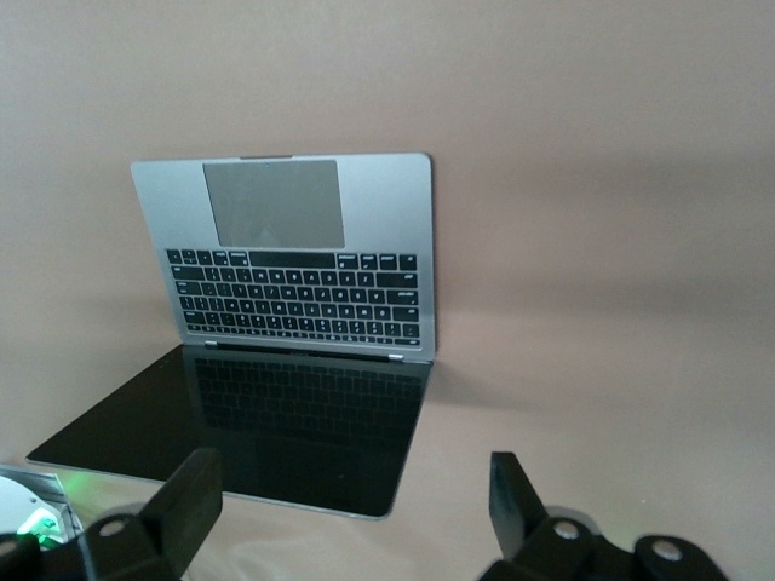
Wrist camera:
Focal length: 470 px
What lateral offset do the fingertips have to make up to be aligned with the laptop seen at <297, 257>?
Left: 7.9 centimeters

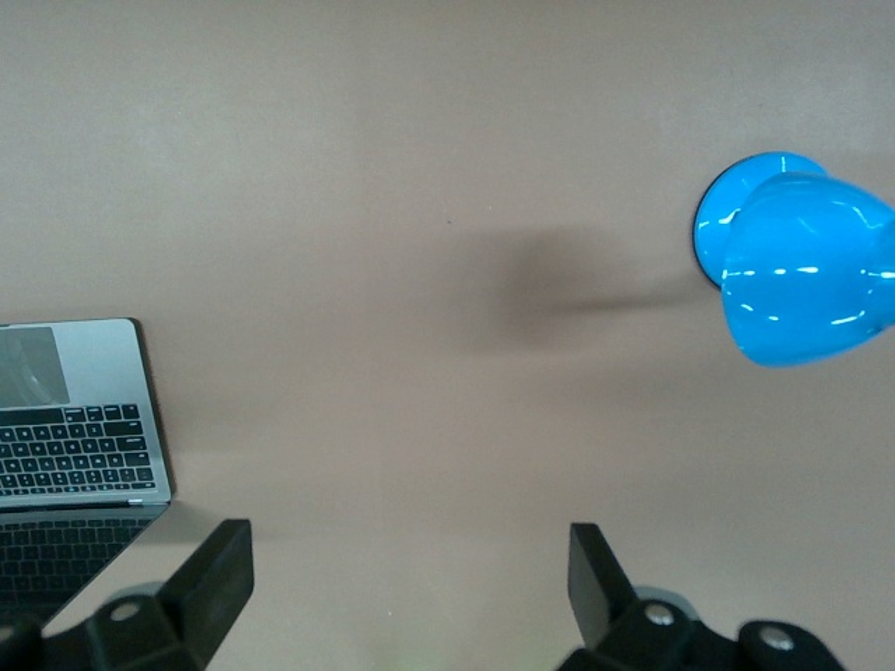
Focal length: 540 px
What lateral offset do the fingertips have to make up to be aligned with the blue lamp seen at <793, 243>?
Right: 20.4 centimeters

